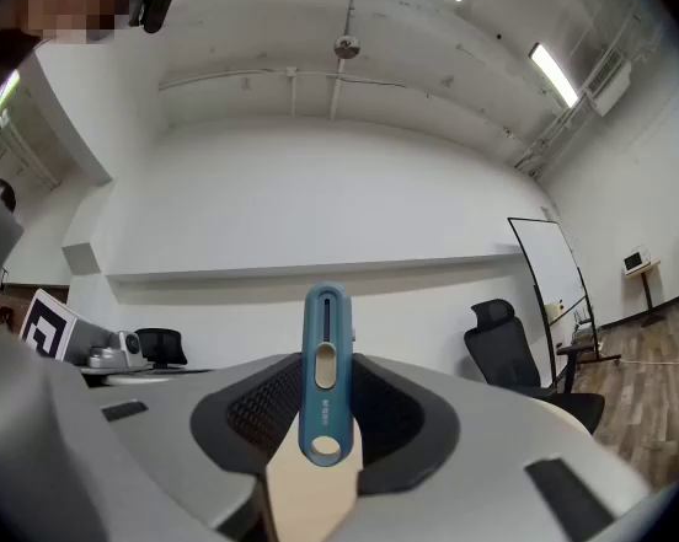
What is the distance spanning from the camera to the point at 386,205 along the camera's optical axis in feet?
3.818

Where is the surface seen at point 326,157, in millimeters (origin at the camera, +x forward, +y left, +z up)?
(1214, 86, 831)

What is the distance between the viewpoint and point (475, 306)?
1039 millimetres

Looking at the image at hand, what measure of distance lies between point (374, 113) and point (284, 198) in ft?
4.733

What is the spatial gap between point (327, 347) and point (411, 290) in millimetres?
1162

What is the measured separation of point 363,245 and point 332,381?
952mm

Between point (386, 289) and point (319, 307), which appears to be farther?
point (386, 289)

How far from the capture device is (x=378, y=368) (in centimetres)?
9.1

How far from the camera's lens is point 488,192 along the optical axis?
1.592 meters

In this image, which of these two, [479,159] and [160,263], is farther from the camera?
[479,159]

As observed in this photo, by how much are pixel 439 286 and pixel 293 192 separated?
3.809 feet

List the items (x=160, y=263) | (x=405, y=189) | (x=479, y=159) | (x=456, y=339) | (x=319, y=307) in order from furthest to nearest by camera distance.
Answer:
1. (x=479, y=159)
2. (x=405, y=189)
3. (x=456, y=339)
4. (x=160, y=263)
5. (x=319, y=307)

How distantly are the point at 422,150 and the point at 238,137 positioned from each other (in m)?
1.701

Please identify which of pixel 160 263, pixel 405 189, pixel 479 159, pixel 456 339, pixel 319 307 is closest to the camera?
pixel 319 307

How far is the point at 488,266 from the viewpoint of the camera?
142.0 cm

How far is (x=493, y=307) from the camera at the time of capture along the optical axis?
103.1 centimetres

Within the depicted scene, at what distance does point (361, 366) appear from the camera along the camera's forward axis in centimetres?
9.6

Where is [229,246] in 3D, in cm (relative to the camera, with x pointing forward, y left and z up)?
(84.7, 56.3, 12.1)

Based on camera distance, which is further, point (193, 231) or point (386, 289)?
point (386, 289)

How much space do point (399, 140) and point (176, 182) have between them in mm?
1927

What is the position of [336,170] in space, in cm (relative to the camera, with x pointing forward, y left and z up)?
(118.5, 1.4, 70.5)

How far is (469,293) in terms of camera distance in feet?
4.163

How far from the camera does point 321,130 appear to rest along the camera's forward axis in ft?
4.366
